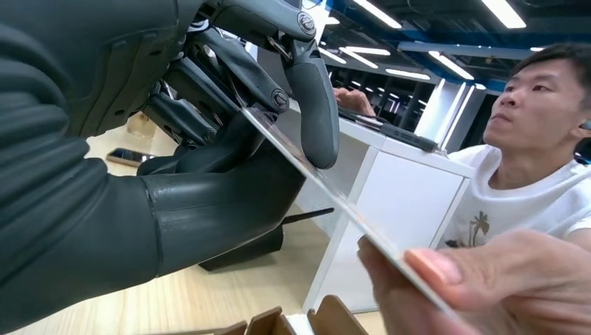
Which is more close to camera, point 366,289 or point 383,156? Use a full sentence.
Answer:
Comparing point 366,289 with point 383,156, the nearer to the camera is point 383,156.
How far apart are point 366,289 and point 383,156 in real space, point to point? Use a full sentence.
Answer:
The vector from point 366,289 to point 383,156 has a length of 7.6 inches.
